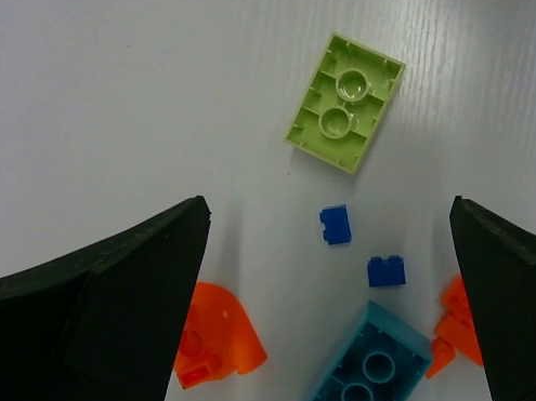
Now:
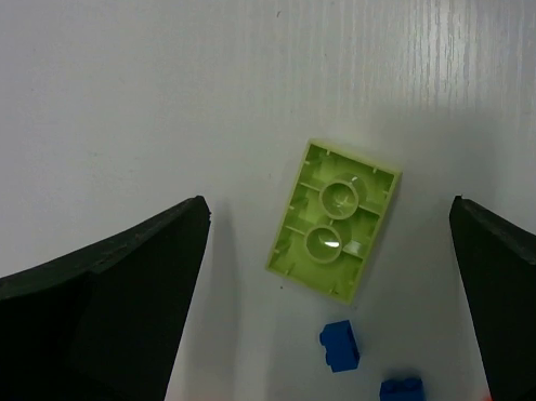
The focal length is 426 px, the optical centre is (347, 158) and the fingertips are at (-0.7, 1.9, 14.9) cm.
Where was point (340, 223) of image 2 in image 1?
[350, 106]
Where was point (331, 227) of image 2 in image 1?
[344, 108]
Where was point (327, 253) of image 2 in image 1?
[337, 132]
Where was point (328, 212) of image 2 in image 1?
[342, 95]
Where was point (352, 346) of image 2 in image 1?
[347, 226]
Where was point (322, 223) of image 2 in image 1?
[336, 105]
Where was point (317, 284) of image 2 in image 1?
[326, 156]
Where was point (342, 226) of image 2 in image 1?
[351, 110]
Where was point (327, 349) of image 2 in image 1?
[325, 226]
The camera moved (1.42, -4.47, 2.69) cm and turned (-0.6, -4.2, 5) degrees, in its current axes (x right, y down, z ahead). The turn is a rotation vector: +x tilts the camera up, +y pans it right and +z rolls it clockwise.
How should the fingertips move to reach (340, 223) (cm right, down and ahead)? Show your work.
In image 1: (350, 106)
Lens distortion: small
Without the rotation = (350, 106) rotated by (0.6, 4.2, -5) degrees = (377, 100)
Shift in y = 100 − 223 = -123 px
Pixels from centre = 100 − 158 = -58 px
Depth = (focal length × move down − pixels from centre × move ahead) / shift = (426 × (-4.47) − (-58) × 2.69) / (-123) = (-1904.22 − (-156.02)) / (-123) = -1748.2 / (-123) = 14.2 cm
Right of the camera = (x − centre x) × depth / focal length = (340 − 347) × 14.2 / 426 = -0.2 cm
Down from the camera = (y − centre y) × depth / focal length = (223 − 158) × 14.2 / 426 = 2.2 cm
From the fingertips = (right, down, depth) − fingertips = (-0.2, 2.2, 14.2) − (-0.7, 1.9, 14.9) = (0.5, 0.3, -0.7) cm
Between the fingers? yes
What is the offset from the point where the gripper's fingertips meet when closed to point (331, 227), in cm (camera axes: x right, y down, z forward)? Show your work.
In image 1: (344, 108)
Lens distortion: small
Without the rotation = (344, 108) rotated by (0.6, 4.2, -5) degrees = (371, 102)
Shift in y = 102 − 227 = -125 px
Pixels from centre = 102 − 158 = -56 px
Depth = (focal length × move down − pixels from centre × move ahead) / shift = (426 × (-4.47) − (-56) × 2.69) / (-125) = (-1904.22 − (-150.64)) / (-125) = -1753.58 / (-125) = 14.0 cm
Right of the camera = (x − centre x) × depth / focal length = (331 − 347) × 14.0 / 426 = -0.5 cm
Down from the camera = (y − centre y) × depth / focal length = (227 − 158) × 14.0 / 426 = 2.3 cm
From the fingertips = (right, down, depth) − fingertips = (-0.5, 2.3, 14.0) − (-0.7, 1.9, 14.9) = (0.2, 0.4, -0.9) cm
Between the fingers? yes
